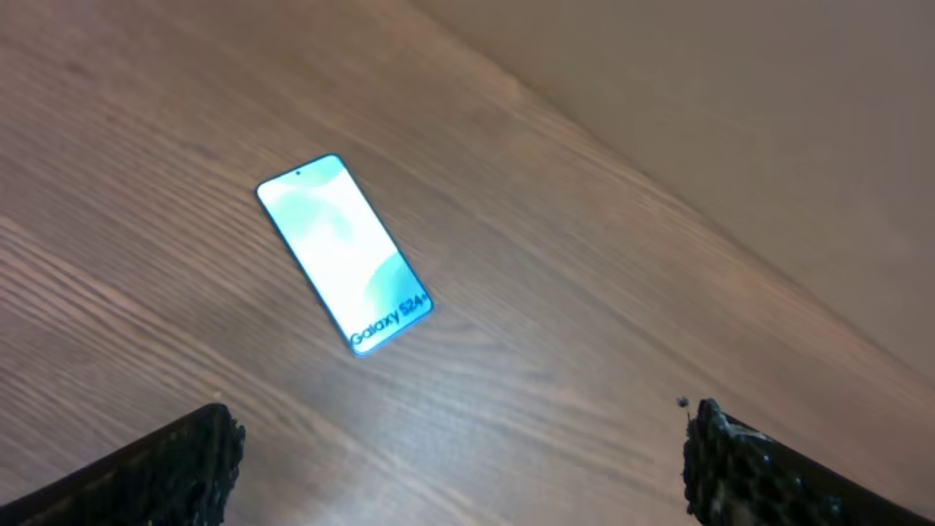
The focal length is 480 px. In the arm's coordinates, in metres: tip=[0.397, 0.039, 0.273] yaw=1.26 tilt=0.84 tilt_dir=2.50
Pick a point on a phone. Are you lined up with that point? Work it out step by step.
Phone: at (371, 291)
Going straight down, the gripper lands at: (333, 424)
Offset right in the picture ≈ 0.019 m
Offset up in the picture ≈ 0.102 m
Picture right, in the arm's axes = (cos(yaw), sin(yaw)) = (cos(1.26), sin(1.26)) = (0.306, 0.952)
Picture up, in the arm's axes = (-sin(yaw), cos(yaw)) = (-0.952, 0.306)
Move = offset right × picture right + offset up × picture up = 0.019 × (0.306, 0.952) + 0.102 × (-0.952, 0.306) = (-0.091, 0.049) m
Goal = tip + move = (0.397, 0.039) + (-0.091, 0.049) = (0.306, 0.088) m
Distance to move = √((-0.091)² + 0.049²) = 0.103 m
Lined up (within 0.02 m)? 0.103 ≥ 0.02, so no
